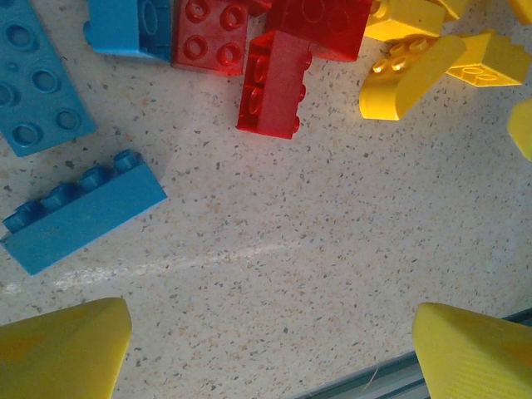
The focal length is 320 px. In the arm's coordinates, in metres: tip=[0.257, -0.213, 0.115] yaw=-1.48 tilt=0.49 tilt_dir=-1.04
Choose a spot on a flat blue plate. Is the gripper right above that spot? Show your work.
Flat blue plate: at (37, 91)
Going straight down, the gripper lands at: (192, 215)
Error right in the picture ≈ -0.061 m
Error up in the picture ≈ 0.066 m
Picture right, in the arm's axes = (cos(yaw), sin(yaw)) = (cos(-1.48), sin(-1.48)) = (0.091, -0.996)
Picture up, in the arm's axes = (-sin(yaw), cos(yaw)) = (0.996, 0.091)
Move = error right × picture right + error up × picture up = -0.061 × (0.091, -0.996) + 0.066 × (0.996, 0.091) = (0.060, 0.067) m
Goal = tip + move = (0.257, -0.213) + (0.060, 0.067) = (0.317, -0.146) m
Distance to move = √(0.060² + 0.067²) = 0.090 m
Lined up (within 0.02 m)? 0.090 ≥ 0.02, so no
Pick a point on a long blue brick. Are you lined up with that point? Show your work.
Long blue brick: at (83, 212)
Going straight down, the gripper lands at: (192, 215)
Error right in the picture ≈ -0.051 m
Error up in the picture ≈ 0.018 m
Picture right, in the arm's axes = (cos(yaw), sin(yaw)) = (cos(-1.48), sin(-1.48)) = (0.091, -0.996)
Picture up, in the arm's axes = (-sin(yaw), cos(yaw)) = (0.996, 0.091)
Move = error right × picture right + error up × picture up = -0.051 × (0.091, -0.996) + 0.018 × (0.996, 0.091) = (0.013, 0.052) m
Goal = tip + move = (0.257, -0.213) + (0.013, 0.052) = (0.270, -0.161) m
Distance to move = √(0.013² + 0.052²) = 0.054 m
Lined up (within 0.02 m)? 0.054 ≥ 0.02, so no
